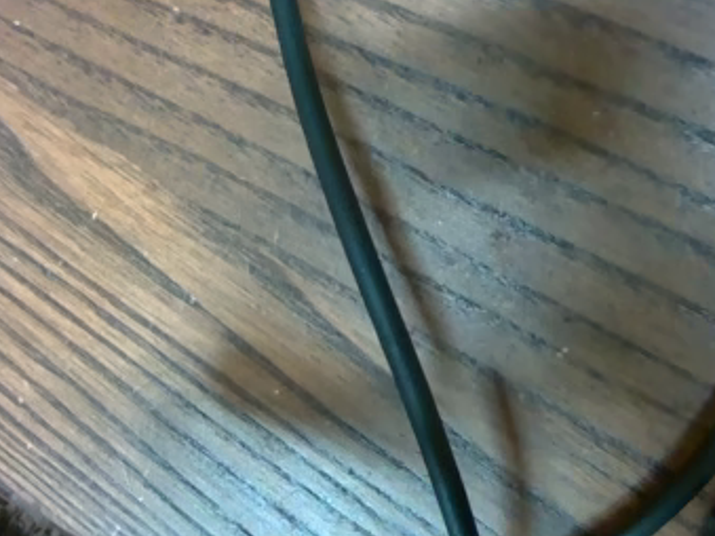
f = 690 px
which one is more distant the point at (x=387, y=340) or the point at (x=20, y=283)
The point at (x=20, y=283)
Estimate the true distance between the point at (x=699, y=193) and the point at (x=20, y=283). Report lengths in cm.
About 11.8 cm
For this image, is the point at (x=699, y=193) less than 18 cm away from the camera? (Y/N)
Y
Compared with the point at (x=705, y=372), is the point at (x=222, y=340) farther from the camera? (Y/N)
Y
What's the distance from my viewpoint to the point at (x=112, y=488)? Report lengths in cm.
About 13.0 cm
Along the viewing direction, how far away is the point at (x=631, y=454)? Report lengths in cm.
About 9.9 cm
